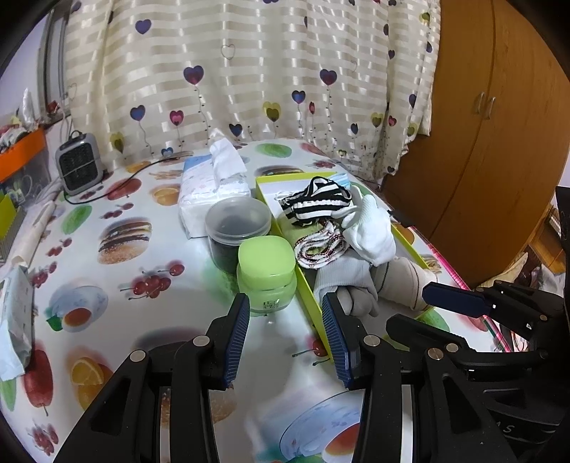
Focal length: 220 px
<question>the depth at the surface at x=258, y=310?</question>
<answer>20 centimeters.</answer>
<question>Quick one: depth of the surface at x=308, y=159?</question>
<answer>48 centimeters.</answer>
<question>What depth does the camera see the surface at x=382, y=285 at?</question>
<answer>20 centimeters.</answer>
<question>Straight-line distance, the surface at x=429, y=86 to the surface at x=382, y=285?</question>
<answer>97 centimeters.</answer>
